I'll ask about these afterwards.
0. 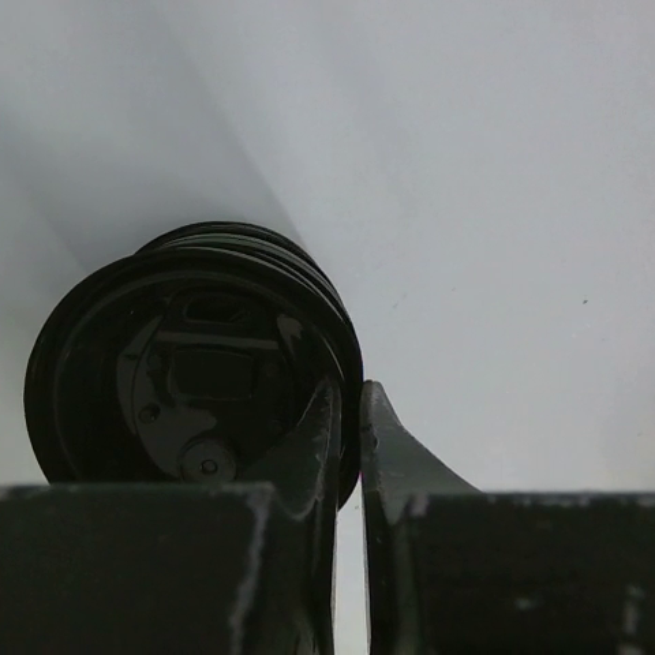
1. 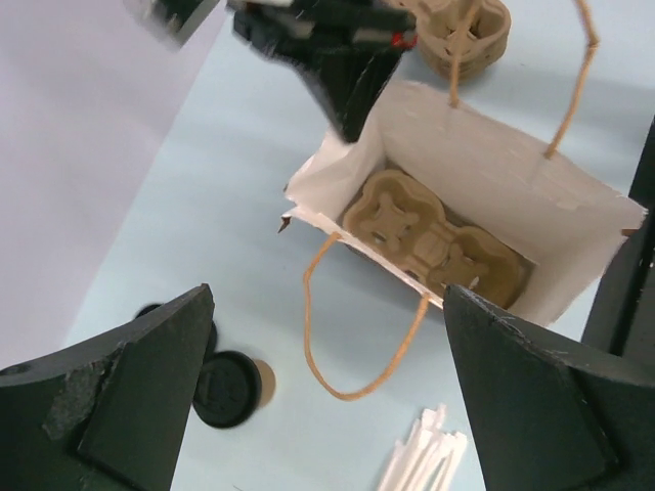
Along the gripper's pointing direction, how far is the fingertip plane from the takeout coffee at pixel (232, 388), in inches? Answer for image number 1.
3.0 inches

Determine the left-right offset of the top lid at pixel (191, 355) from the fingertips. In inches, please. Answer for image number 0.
1.9 inches to the left

